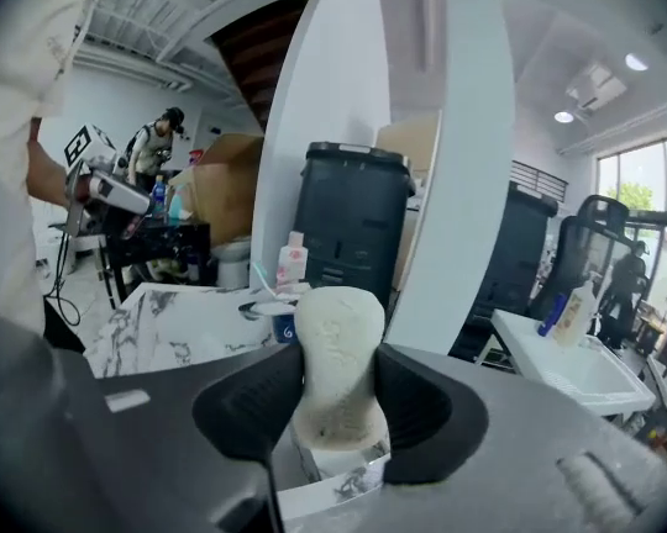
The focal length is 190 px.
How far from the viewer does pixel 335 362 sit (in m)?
0.09

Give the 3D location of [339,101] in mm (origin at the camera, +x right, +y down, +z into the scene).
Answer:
(35, -1307, 1172)

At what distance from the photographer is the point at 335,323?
0.304ft

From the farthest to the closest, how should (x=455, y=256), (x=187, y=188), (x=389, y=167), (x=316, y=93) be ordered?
(x=316, y=93)
(x=187, y=188)
(x=389, y=167)
(x=455, y=256)

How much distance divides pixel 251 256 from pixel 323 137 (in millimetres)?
962

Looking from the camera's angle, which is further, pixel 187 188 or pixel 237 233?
pixel 237 233

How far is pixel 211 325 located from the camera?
42.6 centimetres

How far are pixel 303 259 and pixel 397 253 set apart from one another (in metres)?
0.62

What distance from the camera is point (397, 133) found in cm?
175.9

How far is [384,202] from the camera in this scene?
770 mm

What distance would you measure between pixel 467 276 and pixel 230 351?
68.0 centimetres

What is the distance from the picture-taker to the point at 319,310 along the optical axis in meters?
0.10

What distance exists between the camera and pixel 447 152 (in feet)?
1.30

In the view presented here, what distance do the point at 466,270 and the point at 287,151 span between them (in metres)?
1.03

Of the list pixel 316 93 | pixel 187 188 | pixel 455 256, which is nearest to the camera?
pixel 455 256

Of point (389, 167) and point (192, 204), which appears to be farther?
point (192, 204)

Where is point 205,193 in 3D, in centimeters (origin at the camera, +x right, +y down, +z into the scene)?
(-68.0, -37.9, 83.8)

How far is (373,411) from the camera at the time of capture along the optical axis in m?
0.10

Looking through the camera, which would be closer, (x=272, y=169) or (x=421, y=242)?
(x=421, y=242)

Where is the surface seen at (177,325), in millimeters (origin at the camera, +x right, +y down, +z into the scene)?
(-394, 153, 388)

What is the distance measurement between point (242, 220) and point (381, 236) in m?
0.85

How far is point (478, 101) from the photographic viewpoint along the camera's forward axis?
31.8cm

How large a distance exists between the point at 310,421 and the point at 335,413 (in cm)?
1.7
